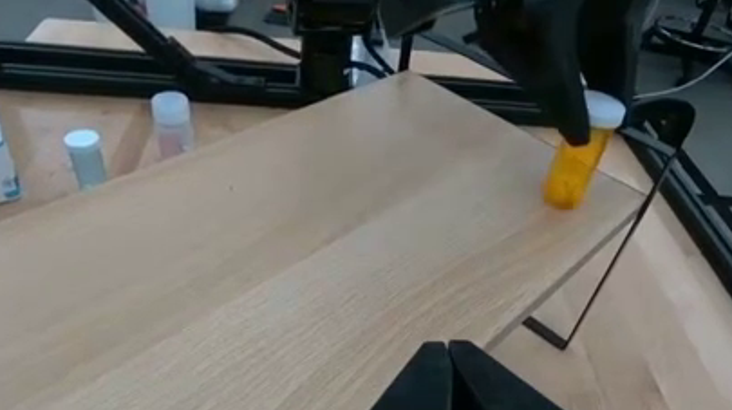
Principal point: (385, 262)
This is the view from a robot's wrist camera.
1. Write the position of the small orange bottle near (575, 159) relative to the camera as x, y, z, in centimeters, using the axes x forward, y left, z up.
(31.0, -10.1, 5.5)
